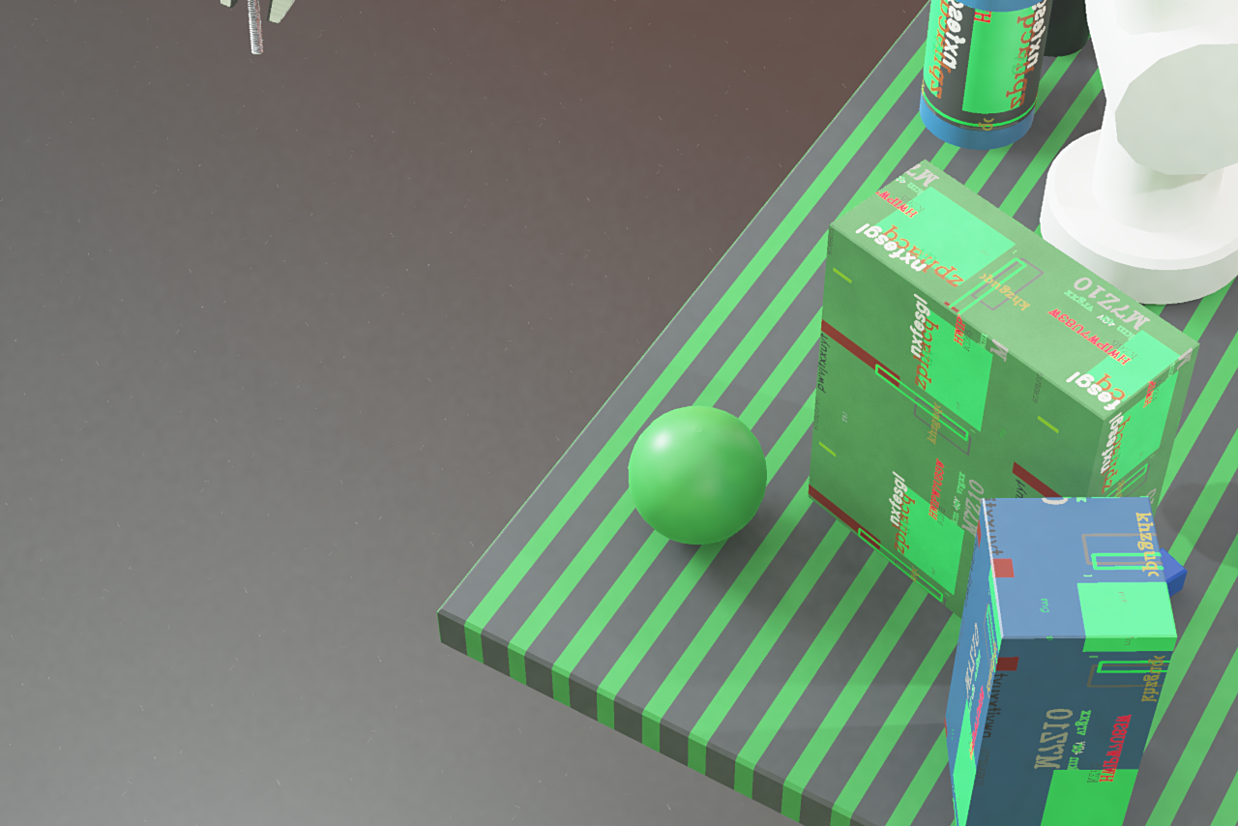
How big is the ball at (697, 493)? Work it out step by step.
Actual size ~ 6.8 cm
Edge pixels: (697, 406), (697, 544)
Size in the image = 544 - 406 = 138 px
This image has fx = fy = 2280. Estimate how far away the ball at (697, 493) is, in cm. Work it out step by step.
Distance = focal length * actual size / size in the image = 2280 * 6.8 / 138 = 112.3 cm
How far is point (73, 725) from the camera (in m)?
2.192
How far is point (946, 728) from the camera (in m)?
1.087
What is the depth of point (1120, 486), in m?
1.020
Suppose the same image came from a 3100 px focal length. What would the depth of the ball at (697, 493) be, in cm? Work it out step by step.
Distance = focal length * actual size / size in the image = 3100 * 6.8 / 138 = 152.8 cm
